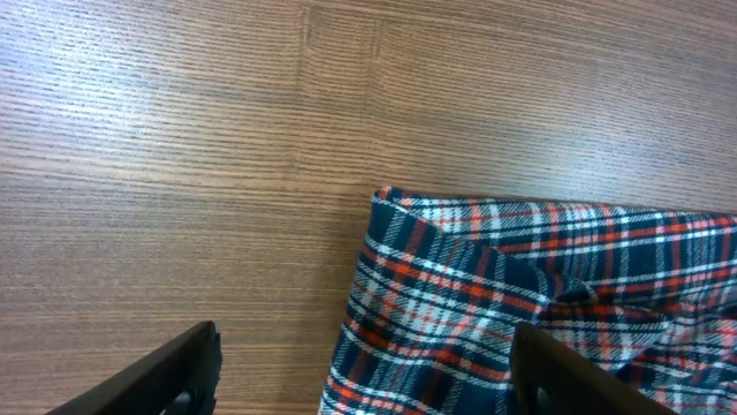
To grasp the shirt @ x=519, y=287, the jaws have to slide right.
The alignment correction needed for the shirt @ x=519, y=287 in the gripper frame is 7.8 cm to the right and 4.8 cm down.
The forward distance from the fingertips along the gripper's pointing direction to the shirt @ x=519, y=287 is 8.3 cm.
